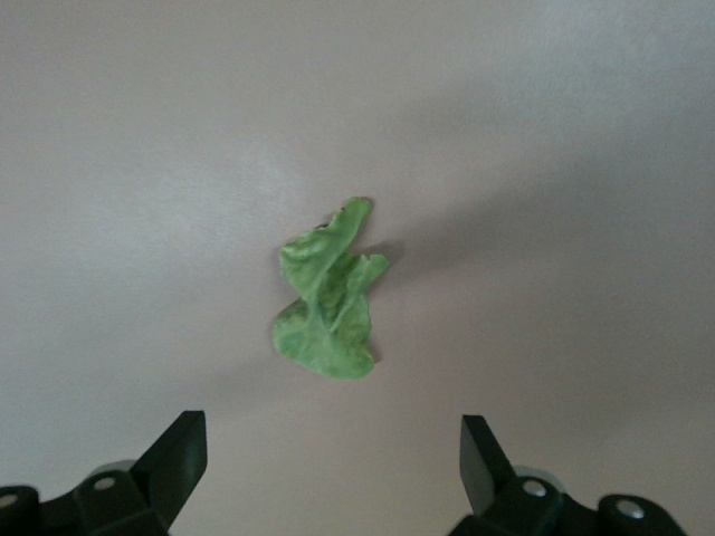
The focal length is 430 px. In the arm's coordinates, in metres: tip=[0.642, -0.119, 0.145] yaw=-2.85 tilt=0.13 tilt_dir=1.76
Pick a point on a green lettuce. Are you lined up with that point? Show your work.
Green lettuce: at (321, 329)
Going straight down, the gripper lands at: (348, 322)
Gap right in the picture ≈ -0.016 m
Gap up in the picture ≈ 0.002 m
Picture right, in the arm's axes = (cos(yaw), sin(yaw)) = (cos(-2.85), sin(-2.85)) = (-0.958, -0.287)
Picture up, in the arm's axes = (-sin(yaw), cos(yaw)) = (0.287, -0.958)
Move = gap right · picture right + gap up · picture up = -0.016 · (-0.958, -0.287) + 0.002 · (0.287, -0.958) = (0.016, 0.003) m
New position = tip + move = (0.642, -0.119) + (0.016, 0.003) = (0.658, -0.116) m
Length of the move = √(0.016² + 0.003²) = 0.016 m
Lined up (within 0.02 m)? 0.016 < 0.02, so yes
